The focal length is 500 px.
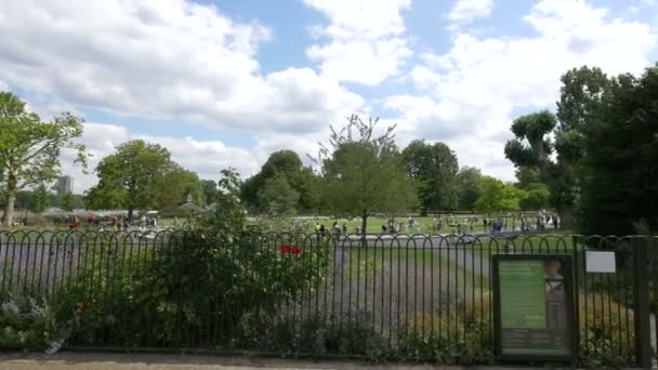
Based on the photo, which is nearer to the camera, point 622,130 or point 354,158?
point 622,130

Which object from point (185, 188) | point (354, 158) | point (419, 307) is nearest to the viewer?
point (419, 307)

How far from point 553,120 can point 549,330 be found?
46.0 metres

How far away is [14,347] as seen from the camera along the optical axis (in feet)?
22.5

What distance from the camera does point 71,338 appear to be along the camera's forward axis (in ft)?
22.9

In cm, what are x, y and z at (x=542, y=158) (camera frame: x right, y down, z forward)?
(2034, -252, 4762)

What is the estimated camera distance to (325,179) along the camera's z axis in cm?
2819

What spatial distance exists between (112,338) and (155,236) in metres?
1.54

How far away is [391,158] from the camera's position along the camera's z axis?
2830 centimetres

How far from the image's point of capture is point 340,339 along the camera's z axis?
679 centimetres

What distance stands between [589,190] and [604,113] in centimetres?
331

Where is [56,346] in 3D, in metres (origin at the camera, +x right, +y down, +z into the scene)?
(-3.66, 2.17, 6.73)

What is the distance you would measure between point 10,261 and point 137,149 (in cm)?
5634

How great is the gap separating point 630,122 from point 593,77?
3325cm

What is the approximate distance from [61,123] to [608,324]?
4551cm

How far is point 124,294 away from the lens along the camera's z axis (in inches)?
279

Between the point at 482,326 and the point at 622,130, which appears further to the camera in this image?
the point at 622,130

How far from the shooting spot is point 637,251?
6.41 meters

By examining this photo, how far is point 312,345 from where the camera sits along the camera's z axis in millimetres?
6754

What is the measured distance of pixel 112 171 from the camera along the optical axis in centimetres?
5844

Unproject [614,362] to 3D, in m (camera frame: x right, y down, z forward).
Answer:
(3.62, 2.26, 6.36)

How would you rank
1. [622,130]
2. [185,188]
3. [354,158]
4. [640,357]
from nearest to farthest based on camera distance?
[640,357] → [622,130] → [354,158] → [185,188]

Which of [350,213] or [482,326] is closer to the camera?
[482,326]
